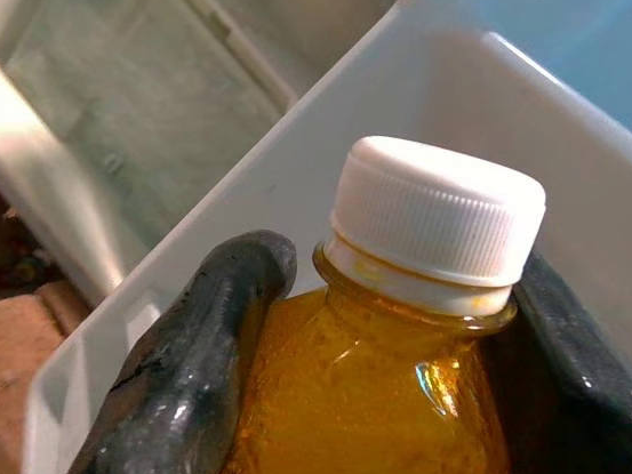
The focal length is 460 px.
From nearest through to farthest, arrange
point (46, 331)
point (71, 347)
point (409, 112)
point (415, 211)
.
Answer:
1. point (415, 211)
2. point (409, 112)
3. point (71, 347)
4. point (46, 331)

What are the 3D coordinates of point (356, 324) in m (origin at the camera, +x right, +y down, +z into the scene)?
(0.006, 0.013, 0.067)

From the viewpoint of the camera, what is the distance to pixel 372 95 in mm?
214

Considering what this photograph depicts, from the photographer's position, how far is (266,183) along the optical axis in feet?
0.78

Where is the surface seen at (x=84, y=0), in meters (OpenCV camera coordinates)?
(-0.256, -0.261, 0.495)

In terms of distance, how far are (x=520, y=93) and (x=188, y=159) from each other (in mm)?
398

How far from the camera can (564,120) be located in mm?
163

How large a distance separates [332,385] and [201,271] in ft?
0.09

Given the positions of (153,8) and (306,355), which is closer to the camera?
(306,355)

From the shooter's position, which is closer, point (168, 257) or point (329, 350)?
point (329, 350)

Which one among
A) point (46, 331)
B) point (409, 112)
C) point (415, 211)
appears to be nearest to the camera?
point (415, 211)

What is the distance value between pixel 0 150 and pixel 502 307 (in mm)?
547

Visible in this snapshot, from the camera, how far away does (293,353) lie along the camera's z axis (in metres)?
0.07

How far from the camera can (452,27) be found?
19.9 centimetres

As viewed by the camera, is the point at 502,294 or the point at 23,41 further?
the point at 23,41

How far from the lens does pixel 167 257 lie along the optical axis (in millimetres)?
259

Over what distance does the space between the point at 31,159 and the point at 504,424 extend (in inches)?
21.81

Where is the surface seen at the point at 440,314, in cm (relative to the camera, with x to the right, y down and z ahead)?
(1.7, 1.0, 6.2)

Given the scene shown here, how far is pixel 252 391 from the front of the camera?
0.07 m

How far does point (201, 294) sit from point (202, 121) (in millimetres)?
454

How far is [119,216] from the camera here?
535mm

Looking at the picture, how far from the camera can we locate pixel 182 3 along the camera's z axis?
465 millimetres

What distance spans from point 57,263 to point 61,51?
247 mm
